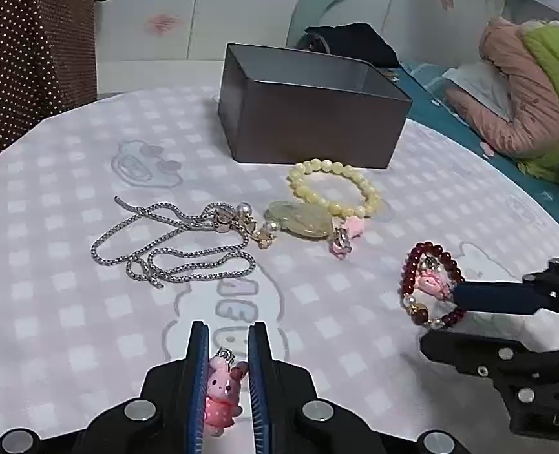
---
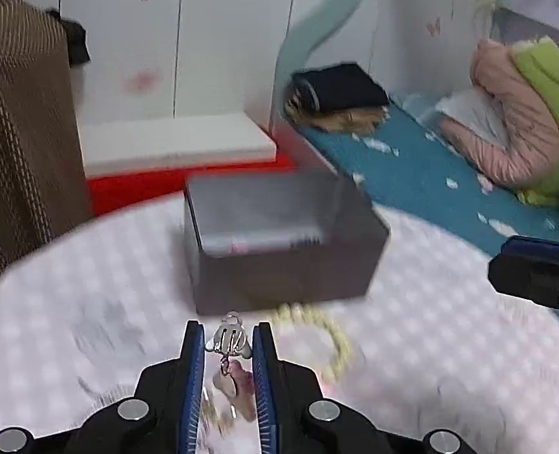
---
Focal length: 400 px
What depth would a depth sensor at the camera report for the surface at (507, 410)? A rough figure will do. 0.25 m
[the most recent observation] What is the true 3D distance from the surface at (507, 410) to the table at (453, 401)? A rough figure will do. 0.05 m
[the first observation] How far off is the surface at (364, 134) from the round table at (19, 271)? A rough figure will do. 0.27 m
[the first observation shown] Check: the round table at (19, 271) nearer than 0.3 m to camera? Yep
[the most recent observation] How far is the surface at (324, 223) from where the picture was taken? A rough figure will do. 0.29 m
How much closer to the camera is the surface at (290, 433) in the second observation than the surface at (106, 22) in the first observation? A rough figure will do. 1.06 m
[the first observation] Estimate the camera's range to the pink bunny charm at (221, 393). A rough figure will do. 0.11 m
